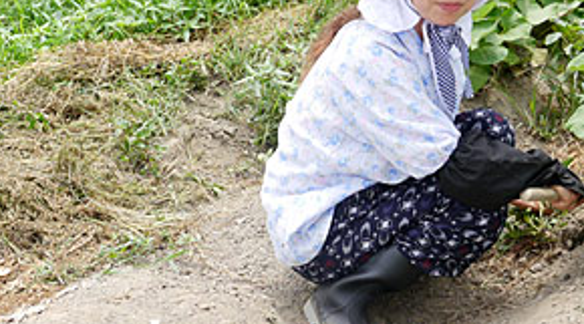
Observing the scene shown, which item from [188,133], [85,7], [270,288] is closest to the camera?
[270,288]

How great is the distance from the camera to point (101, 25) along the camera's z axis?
4324 millimetres

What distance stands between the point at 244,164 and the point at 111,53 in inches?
32.2

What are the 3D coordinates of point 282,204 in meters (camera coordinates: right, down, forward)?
(-0.03, 0.12, 2.75)

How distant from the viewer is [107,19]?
14.3 ft

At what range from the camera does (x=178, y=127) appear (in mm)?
3797

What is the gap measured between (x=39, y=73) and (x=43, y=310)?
4.59 feet

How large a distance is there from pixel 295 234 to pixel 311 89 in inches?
16.1

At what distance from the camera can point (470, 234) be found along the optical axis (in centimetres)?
268

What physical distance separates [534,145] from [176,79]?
147 centimetres

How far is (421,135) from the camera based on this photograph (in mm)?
2516

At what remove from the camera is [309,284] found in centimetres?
307

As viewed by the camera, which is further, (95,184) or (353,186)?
(95,184)

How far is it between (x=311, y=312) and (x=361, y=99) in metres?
0.67

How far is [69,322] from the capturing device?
2.76 meters

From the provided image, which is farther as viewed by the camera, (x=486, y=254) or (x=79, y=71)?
(x=79, y=71)

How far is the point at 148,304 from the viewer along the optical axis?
2.85 m

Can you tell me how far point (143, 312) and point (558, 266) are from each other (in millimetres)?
1227

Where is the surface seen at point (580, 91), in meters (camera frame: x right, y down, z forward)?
(0.97, -0.24, 3.28)

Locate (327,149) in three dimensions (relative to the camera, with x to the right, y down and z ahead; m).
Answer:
(0.10, -0.03, 2.65)

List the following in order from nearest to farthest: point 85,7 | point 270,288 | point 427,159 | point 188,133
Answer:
point 427,159, point 270,288, point 188,133, point 85,7

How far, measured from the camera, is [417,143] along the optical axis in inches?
99.0

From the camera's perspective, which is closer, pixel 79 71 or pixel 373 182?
pixel 373 182
